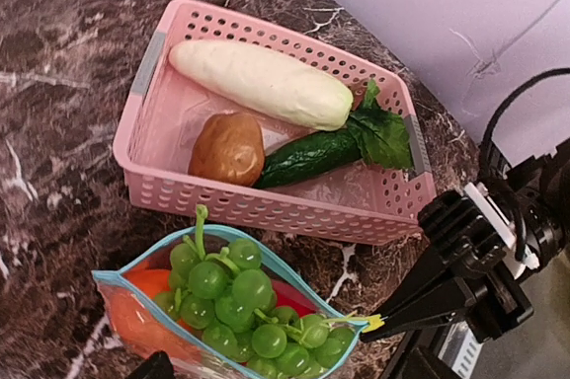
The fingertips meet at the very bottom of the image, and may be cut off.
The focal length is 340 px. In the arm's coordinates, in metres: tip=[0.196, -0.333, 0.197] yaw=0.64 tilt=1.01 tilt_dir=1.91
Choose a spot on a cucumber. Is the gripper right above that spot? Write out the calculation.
Cucumber: at (318, 153)
Spot straight below the gripper: (223, 367)
Offset right in the picture ≈ 0.100 m
Offset up in the picture ≈ 0.201 m
Picture right, in the arm's axes = (cos(yaw), sin(yaw)) = (cos(0.64), sin(0.64)) = (0.802, 0.597)
Picture up, in the arm's axes = (-sin(yaw), cos(yaw)) = (-0.597, 0.802)
Move = offset right × picture right + offset up × picture up = 0.100 × (0.802, 0.597) + 0.201 × (-0.597, 0.802) = (-0.040, 0.221) m
New position = tip + move = (0.196, -0.333) + (-0.040, 0.221) = (0.156, -0.112) m
Distance to move = √((-0.040)² + 0.221²) = 0.225 m
Lined up (within 0.02 m)? 0.225 ≥ 0.02, so no
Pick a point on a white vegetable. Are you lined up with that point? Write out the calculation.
White vegetable: at (257, 77)
Spot straight below the gripper: (223, 367)
Offset right in the picture ≈ 0.021 m
Offset up in the picture ≈ 0.251 m
Picture right, in the arm's axes = (cos(yaw), sin(yaw)) = (cos(0.64), sin(0.64)) = (0.802, 0.597)
Picture up, in the arm's axes = (-sin(yaw), cos(yaw)) = (-0.597, 0.802)
Move = offset right × picture right + offset up × picture up = 0.021 × (0.802, 0.597) + 0.251 × (-0.597, 0.802) = (-0.133, 0.214) m
New position = tip + move = (0.196, -0.333) + (-0.133, 0.214) = (0.063, -0.119) m
Distance to move = √((-0.133)² + 0.214²) = 0.252 m
Lined up (within 0.02 m)? 0.252 ≥ 0.02, so no
